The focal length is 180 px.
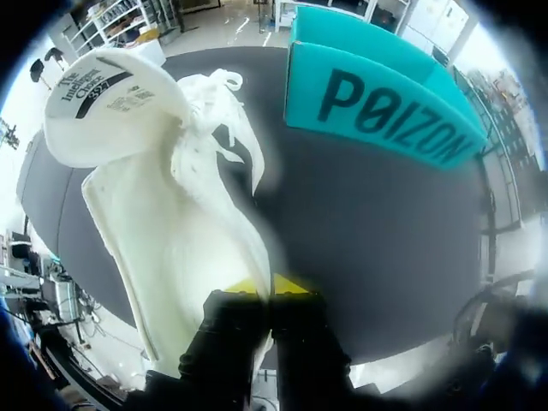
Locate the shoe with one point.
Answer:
(171, 197)

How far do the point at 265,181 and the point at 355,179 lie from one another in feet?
0.462

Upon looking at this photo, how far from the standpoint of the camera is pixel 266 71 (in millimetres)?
321

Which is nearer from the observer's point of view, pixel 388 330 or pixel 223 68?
pixel 388 330

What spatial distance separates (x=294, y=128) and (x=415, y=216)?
26.5cm

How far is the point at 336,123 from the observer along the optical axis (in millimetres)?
246

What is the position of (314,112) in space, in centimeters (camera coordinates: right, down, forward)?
(6.9, -14.1, 23.5)

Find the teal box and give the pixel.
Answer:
(385,104)

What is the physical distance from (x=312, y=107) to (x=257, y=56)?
0.284 metres

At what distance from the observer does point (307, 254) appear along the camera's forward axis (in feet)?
0.763

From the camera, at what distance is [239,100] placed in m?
0.298

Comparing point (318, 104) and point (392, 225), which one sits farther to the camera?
point (392, 225)

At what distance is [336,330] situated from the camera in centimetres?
20.5

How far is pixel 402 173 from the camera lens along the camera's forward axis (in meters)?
0.261

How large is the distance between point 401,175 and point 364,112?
141 mm

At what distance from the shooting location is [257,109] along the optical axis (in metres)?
0.291

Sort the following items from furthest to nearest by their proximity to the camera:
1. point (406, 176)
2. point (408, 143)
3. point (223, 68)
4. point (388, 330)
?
1. point (223, 68)
2. point (406, 176)
3. point (408, 143)
4. point (388, 330)

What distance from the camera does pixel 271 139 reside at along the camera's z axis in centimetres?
27.4

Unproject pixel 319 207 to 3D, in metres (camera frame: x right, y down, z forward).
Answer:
(0.073, 0.000, 0.248)
